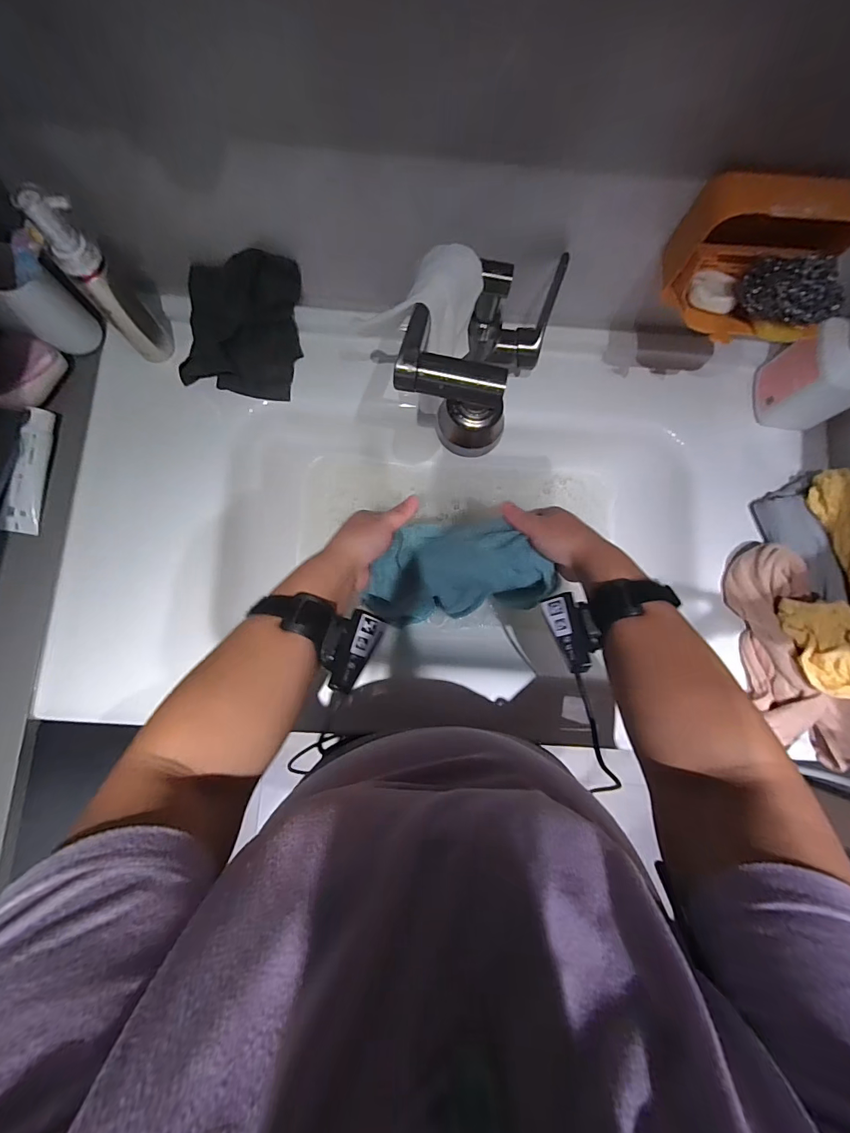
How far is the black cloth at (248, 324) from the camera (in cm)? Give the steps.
Opposite edges: (250, 247), (250, 398)
True size ≈ 17.4 cm
Size in the image = 398 - 247 = 151 px
Focal length ≈ 420 px
Depth = focal length × true size / size in the image = 420 × 17.4 / 151 = 48.4 cm
